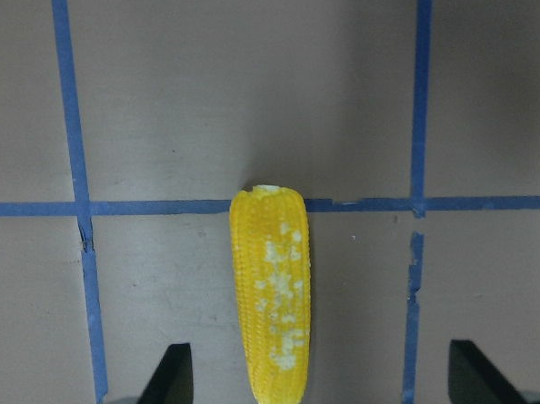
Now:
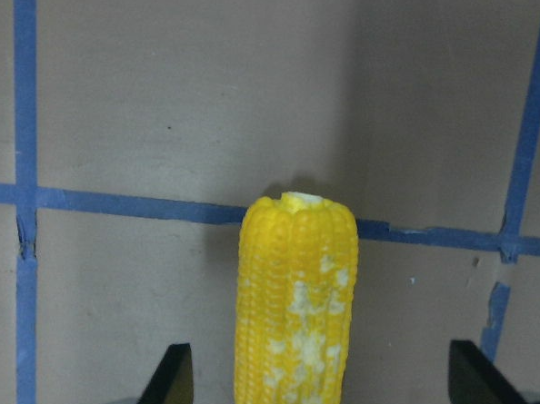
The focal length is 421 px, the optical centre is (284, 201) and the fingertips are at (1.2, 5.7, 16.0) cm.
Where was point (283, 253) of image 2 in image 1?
[255, 225]
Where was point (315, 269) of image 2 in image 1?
[277, 232]
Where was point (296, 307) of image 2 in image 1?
[269, 258]
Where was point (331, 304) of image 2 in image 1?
[292, 254]
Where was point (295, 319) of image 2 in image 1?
[269, 265]
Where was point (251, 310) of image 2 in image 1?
[242, 265]
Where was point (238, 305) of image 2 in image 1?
[234, 264]
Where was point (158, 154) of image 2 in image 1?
[168, 170]
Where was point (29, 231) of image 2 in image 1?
[87, 232]
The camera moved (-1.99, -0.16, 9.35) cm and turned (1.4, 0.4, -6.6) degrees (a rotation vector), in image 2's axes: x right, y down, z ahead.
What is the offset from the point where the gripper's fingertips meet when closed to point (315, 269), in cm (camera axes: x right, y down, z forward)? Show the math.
In image 1: (277, 232)
Lens distortion: small
Without the rotation = (277, 232) rotated by (-1.4, -0.4, 6.6) degrees = (270, 241)
Disparity in x = 270 − 315 = -45 px
Pixels from centre = 270 − 284 = -14 px
Depth = (focal length × move right − pixels from centre × move ahead) / disparity = (421 × (-1.99) − (-14) × 9.35) / (-45) = (-837.79 − (-130.9)) / (-45) = -706.89 / (-45) = 15.7 cm
Right of the camera = (x − centre x) × depth / focal length = (315 − 284) × 15.7 / 421 = 1.2 cm
Down from the camera = (y − centre y) × depth / focal length = (269 − 201) × 15.7 / 421 = 2.5 cm
Offset = (right, down, depth) − fingertips = (1.2, 2.5, 15.7) − (1.2, 5.7, 16.0) = (0.0, -3.2, -0.3) cm
Is that point where the fingertips would close? no
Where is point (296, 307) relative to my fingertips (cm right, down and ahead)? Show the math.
In image 1: (269, 258)
Lens distortion: small
Without the rotation = (269, 258) rotated by (-1.4, -0.4, 6.6) degrees = (259, 266)
Disparity in y = 266 − 307 = -41 px
Pixels from centre = 266 − 201 = 65 px
Depth = (focal length × move down − pixels from centre × move ahead) / disparity = (421 × (-0.16) − 65 × 9.35) / (-41) = (-67.36 − 607.75) / (-41) = -675.11 / (-41) = 16.5 cm
Right of the camera = (x − centre x) × depth / focal length = (296 − 284) × 16.5 / 421 = 0.5 cm
Down from the camera = (y − centre y) × depth / focal length = (307 − 201) × 16.5 / 421 = 4.2 cm
Offset = (right, down, depth) − fingertips = (0.5, 4.2, 16.5) − (1.2, 5.7, 16.0) = (-0.7, -1.5, 0.5) cm
Is that point where the fingertips would close? maybe
